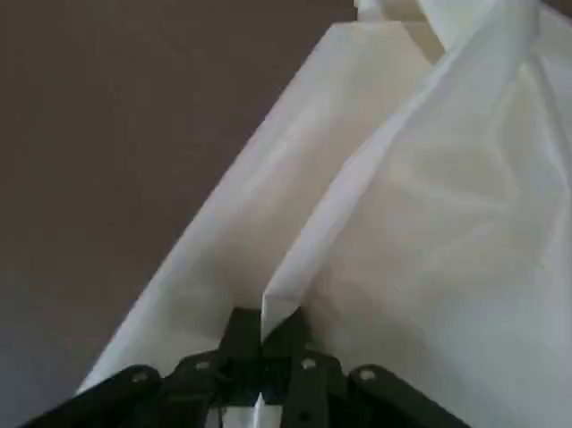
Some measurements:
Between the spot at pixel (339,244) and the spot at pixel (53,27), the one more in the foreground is the spot at pixel (339,244).
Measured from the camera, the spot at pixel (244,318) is 13 cm away.
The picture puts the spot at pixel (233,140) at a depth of 18 cm.
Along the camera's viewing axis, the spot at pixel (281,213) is 16 cm out.
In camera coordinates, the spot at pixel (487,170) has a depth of 16 cm.
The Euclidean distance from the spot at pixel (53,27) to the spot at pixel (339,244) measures 21 cm.
